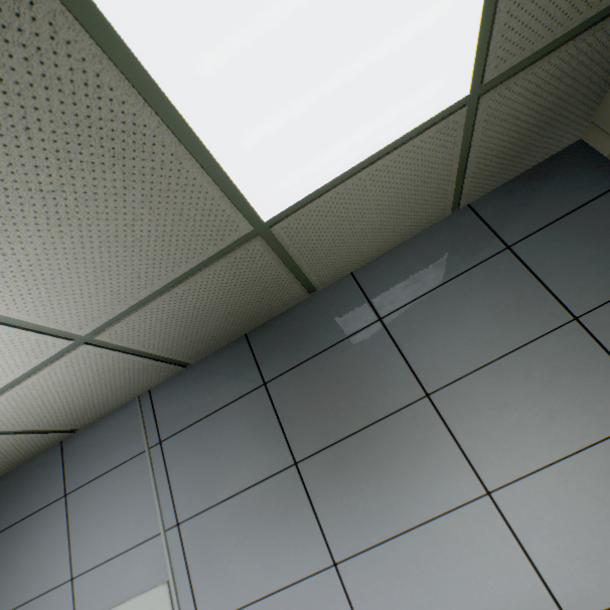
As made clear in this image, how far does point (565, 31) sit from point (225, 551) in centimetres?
281

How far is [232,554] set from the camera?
69.2 inches

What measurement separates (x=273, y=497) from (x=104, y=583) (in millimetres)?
1198

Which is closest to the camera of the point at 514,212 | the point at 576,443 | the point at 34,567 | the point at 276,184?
the point at 276,184

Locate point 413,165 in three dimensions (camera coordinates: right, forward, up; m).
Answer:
(0.49, 1.47, 0.64)

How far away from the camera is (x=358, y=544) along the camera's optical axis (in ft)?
5.22

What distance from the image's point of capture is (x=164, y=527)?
6.29 feet

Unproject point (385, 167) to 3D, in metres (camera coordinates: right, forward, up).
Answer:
(0.35, 1.40, 0.60)

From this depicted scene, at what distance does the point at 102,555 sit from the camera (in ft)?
6.52

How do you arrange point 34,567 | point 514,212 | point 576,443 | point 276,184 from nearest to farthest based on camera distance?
point 276,184 < point 576,443 < point 514,212 < point 34,567

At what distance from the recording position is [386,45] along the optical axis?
0.97 metres

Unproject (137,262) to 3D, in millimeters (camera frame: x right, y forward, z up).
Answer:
(-660, 1259, 169)

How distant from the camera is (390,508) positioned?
1599mm

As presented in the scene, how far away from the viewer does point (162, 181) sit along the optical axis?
3.37 ft

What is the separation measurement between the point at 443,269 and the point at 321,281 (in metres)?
0.72

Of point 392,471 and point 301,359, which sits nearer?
point 392,471

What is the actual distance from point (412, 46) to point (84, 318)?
1609 mm

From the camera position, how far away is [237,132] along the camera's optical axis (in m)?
0.99

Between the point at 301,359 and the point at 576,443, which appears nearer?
the point at 576,443

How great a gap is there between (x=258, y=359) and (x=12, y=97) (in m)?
1.64

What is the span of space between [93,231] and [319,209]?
88 centimetres

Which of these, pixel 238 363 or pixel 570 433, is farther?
pixel 238 363

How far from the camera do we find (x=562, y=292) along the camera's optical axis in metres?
1.67
